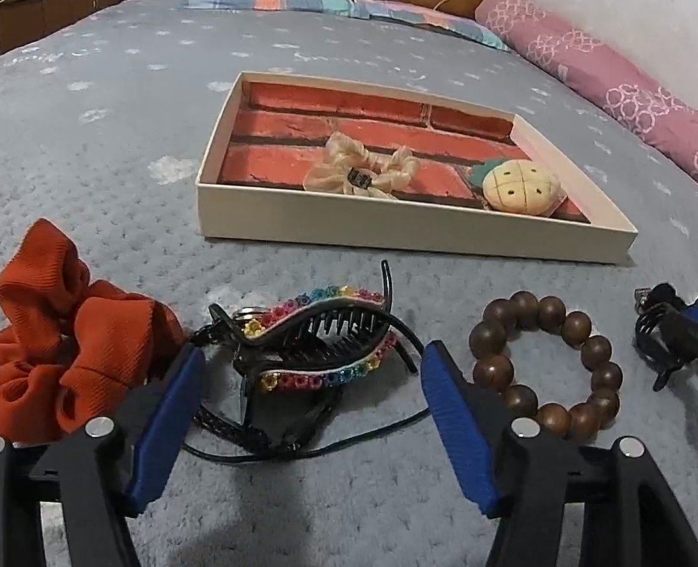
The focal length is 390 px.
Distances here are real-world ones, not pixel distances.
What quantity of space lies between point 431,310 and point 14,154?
1.171 ft

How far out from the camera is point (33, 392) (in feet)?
0.32

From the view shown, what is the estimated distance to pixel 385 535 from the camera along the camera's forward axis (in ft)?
0.39

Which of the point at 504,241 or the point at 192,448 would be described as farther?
the point at 504,241

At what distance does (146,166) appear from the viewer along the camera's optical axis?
25.7 cm

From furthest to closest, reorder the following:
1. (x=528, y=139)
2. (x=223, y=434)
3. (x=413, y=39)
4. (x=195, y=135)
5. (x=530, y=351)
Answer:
(x=413, y=39), (x=528, y=139), (x=195, y=135), (x=530, y=351), (x=223, y=434)

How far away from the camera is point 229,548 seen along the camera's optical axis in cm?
10.7

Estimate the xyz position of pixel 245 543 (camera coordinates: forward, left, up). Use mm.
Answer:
(109, 32, -89)

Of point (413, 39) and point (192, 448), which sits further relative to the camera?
point (413, 39)

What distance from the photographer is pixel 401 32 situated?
1.07 metres

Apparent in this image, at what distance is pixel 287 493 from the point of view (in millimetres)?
126

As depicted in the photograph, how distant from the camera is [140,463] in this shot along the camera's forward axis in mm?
64

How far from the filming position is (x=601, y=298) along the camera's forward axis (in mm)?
245

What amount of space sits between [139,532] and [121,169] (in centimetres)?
24.7

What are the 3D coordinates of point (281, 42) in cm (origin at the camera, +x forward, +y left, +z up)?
(68.6, 12.9, 48.6)

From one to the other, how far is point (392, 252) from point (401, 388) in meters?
0.09

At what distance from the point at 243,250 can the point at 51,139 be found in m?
0.24

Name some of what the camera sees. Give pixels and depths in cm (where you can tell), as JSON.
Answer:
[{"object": "tray", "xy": [376, 231], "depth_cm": 22.3}, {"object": "rainbow hair clip", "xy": [319, 336]}]
